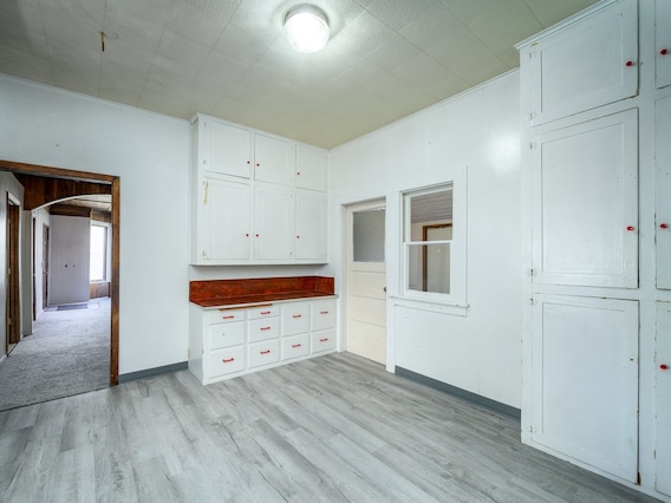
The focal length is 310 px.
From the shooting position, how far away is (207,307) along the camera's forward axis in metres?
3.17

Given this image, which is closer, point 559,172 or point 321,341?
point 559,172

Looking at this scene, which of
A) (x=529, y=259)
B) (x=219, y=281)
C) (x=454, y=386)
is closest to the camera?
(x=529, y=259)

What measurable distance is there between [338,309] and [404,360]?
1.20 m

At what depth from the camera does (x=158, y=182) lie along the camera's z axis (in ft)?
11.0

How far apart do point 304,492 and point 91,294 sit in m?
10.1

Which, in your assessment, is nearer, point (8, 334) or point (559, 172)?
point (559, 172)

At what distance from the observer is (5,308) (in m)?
3.90

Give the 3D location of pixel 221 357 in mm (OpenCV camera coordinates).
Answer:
(-1216, 1121, 3270)

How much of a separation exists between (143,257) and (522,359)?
359cm

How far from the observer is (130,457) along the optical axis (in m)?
2.00

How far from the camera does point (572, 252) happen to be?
2107 mm

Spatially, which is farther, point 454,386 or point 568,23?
point 454,386

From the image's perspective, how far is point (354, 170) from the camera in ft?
13.6

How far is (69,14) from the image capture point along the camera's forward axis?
1.93 metres

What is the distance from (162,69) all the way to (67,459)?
293 cm

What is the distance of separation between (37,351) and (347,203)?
15.5 ft

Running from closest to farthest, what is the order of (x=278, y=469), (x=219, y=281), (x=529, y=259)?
(x=278, y=469), (x=529, y=259), (x=219, y=281)

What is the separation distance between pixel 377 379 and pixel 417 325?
0.73 meters

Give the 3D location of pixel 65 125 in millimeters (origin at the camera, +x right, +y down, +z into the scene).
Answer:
(-2542, -1182, 2836)

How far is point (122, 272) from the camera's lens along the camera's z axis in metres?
3.12

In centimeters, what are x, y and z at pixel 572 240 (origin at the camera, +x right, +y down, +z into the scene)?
(153, -7, 210)

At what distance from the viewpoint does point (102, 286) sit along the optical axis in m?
9.35
